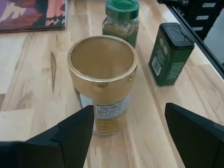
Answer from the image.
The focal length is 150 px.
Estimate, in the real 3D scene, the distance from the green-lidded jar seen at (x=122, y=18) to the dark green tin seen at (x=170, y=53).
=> 7.8 centimeters
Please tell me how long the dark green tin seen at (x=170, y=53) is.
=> 9.5 centimeters
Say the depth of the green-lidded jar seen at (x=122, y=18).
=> 19.1 centimeters
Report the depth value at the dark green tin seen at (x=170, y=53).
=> 20.1 centimeters
